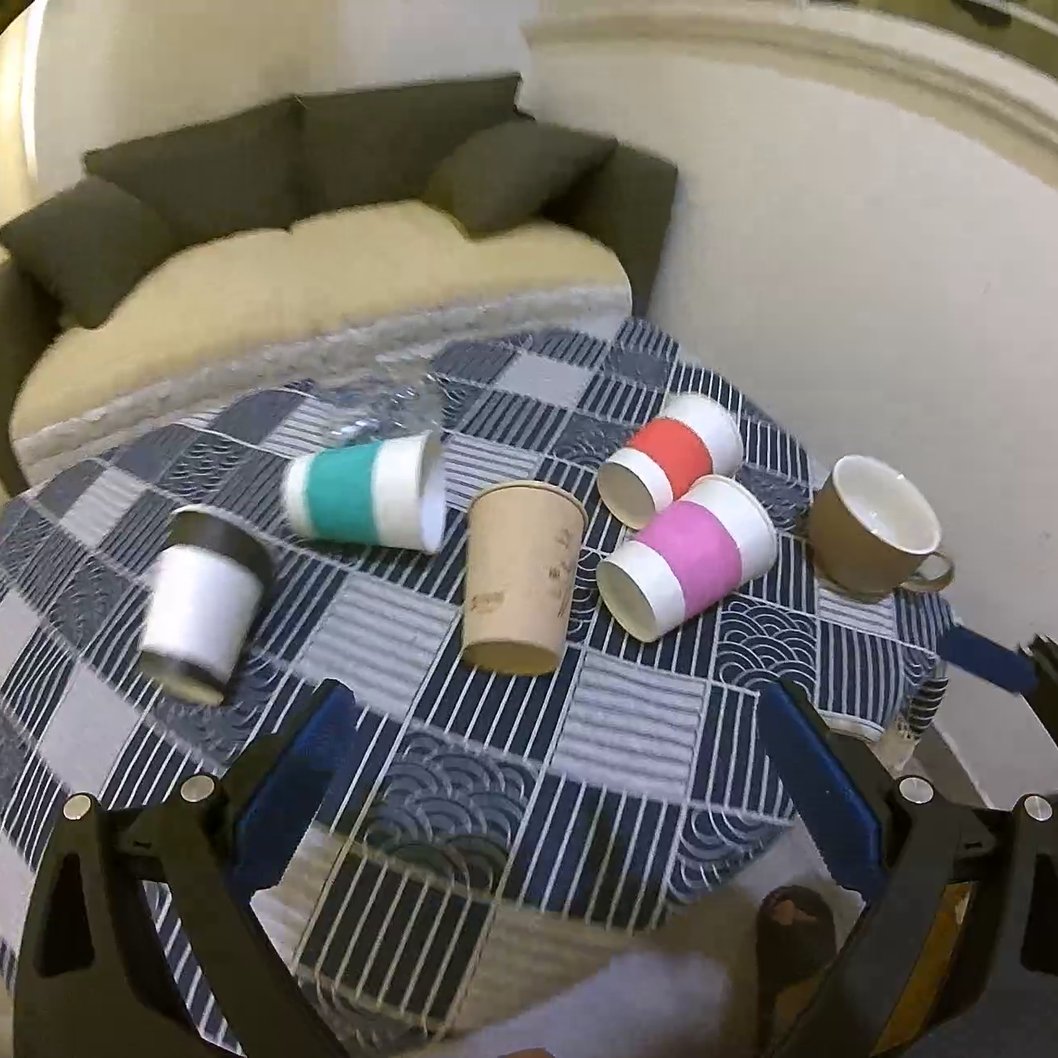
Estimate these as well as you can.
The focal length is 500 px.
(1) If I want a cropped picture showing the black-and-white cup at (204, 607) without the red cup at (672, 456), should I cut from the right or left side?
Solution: right
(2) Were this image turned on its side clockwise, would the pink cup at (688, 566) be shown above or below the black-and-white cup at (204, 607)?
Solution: below
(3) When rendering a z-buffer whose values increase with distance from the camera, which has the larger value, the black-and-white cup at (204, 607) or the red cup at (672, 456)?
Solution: the red cup
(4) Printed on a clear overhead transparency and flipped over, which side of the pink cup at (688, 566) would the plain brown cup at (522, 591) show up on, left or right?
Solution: right
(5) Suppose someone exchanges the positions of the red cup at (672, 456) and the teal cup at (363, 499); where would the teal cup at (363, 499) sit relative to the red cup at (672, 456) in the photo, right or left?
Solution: right
